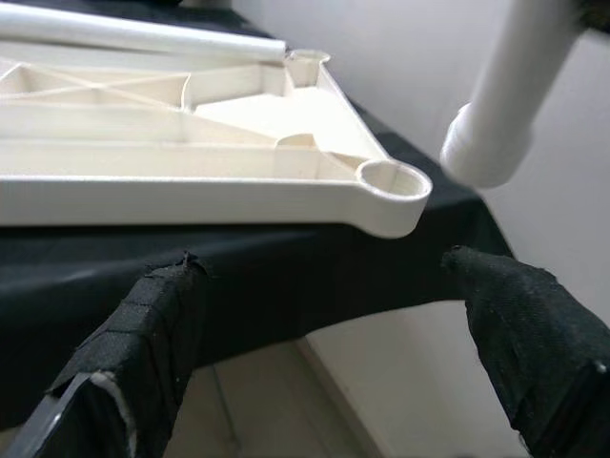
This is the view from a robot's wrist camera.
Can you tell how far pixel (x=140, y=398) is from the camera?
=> 67 mm.
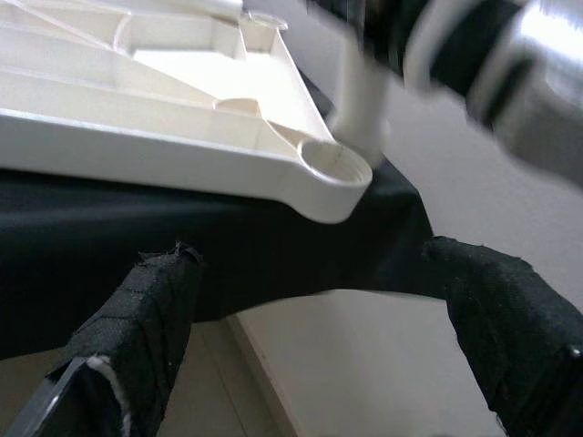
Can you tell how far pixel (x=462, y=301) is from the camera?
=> 88 mm.
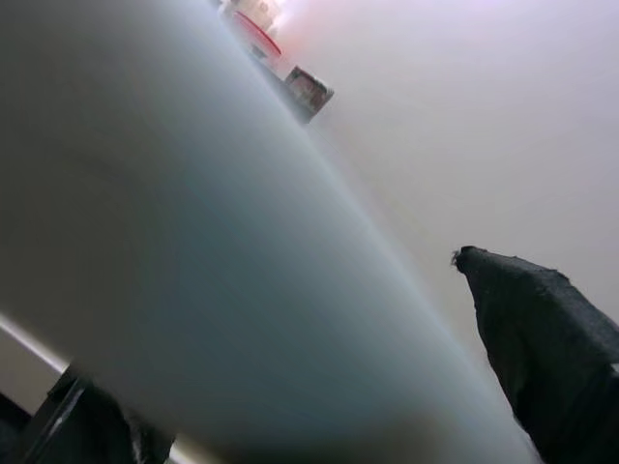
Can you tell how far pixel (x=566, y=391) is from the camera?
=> 63 mm.
